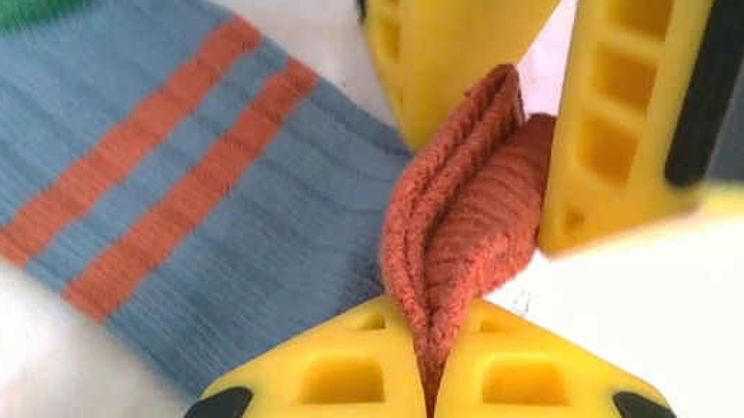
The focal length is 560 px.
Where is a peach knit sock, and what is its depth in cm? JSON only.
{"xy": [463, 213], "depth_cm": 9.1}
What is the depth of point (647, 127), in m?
0.07
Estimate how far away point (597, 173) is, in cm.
8.6
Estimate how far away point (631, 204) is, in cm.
8.0
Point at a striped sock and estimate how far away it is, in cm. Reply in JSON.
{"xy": [177, 179], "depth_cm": 13.5}
